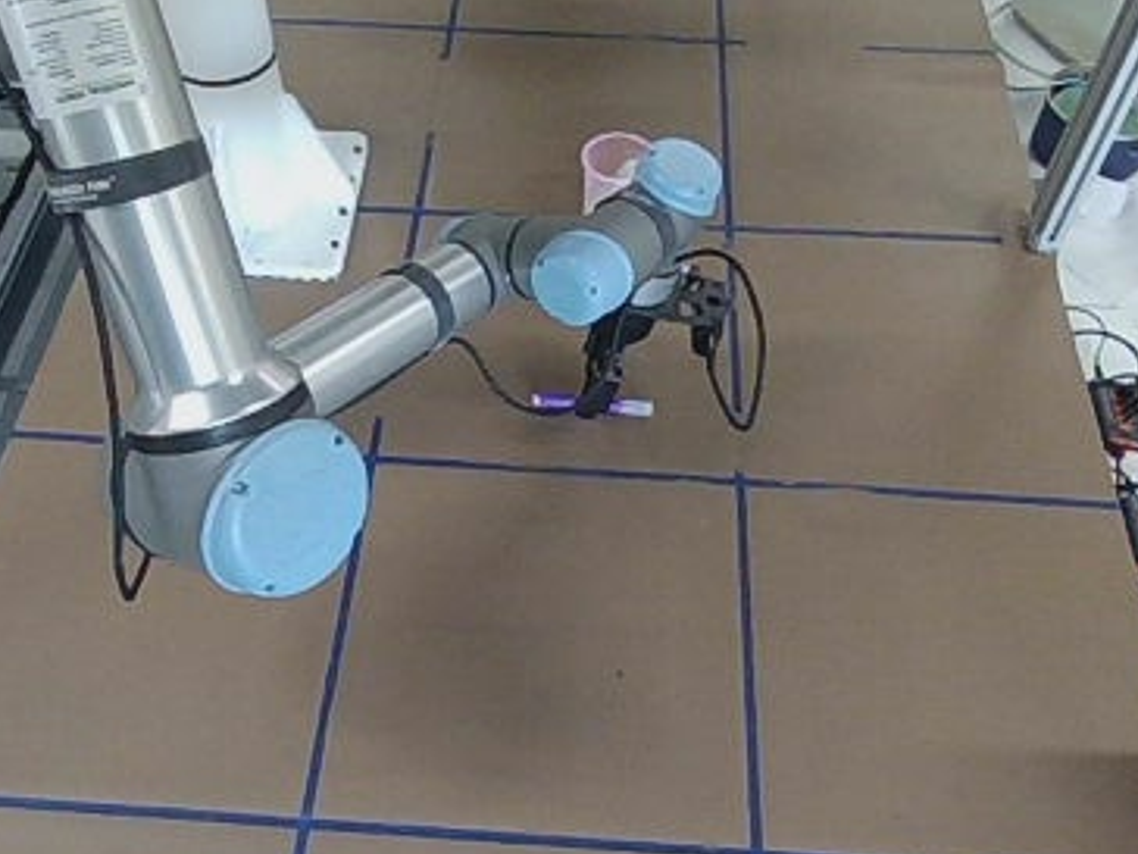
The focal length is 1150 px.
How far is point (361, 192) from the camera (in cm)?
148.9
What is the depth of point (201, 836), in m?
1.016
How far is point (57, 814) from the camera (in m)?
1.029
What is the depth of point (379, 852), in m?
1.009
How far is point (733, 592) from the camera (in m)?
1.160
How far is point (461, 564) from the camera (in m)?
1.179
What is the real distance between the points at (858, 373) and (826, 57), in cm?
62.0
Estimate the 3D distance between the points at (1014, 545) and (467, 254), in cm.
64.0
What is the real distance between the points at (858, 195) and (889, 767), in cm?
79.1
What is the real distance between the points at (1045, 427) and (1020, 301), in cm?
19.7
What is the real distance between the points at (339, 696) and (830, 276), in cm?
78.7
